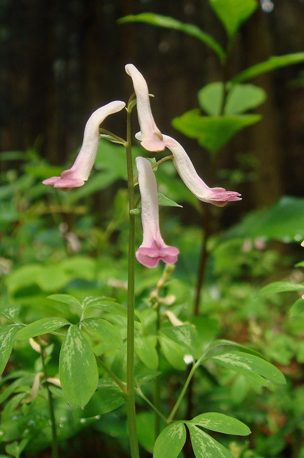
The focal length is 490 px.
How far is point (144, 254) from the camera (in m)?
0.09
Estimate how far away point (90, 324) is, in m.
0.10
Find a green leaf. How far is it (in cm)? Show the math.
Location: (176, 27)
Endpoints: (121, 18), (224, 51)
Size in the image = √((224 − 121)² + (51 − 18)²) = 108 px
Physical size ≈ 3.8 cm
Depth = focal length × physical size / size in the image = 490 × 3.8 / 108 = 17.2 cm
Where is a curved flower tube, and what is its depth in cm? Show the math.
Location: (151, 221)
Endpoints: (142, 157), (156, 264)
Size in the image = √((156 − 142)² + (264 − 157)²) = 108 px
Physical size ≈ 2.1 cm
Depth = focal length × physical size / size in the image = 490 × 2.1 / 108 = 9.5 cm
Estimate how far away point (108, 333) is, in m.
0.10
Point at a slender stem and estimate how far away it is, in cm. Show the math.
Location: (157, 378)
Endpoints: (155, 439), (158, 301)
Size in the image = √((158 − 155)² + (439 − 301)²) = 138 px
Physical size ≈ 3.6 cm
Depth = focal length × physical size / size in the image = 490 × 3.6 / 138 = 12.8 cm
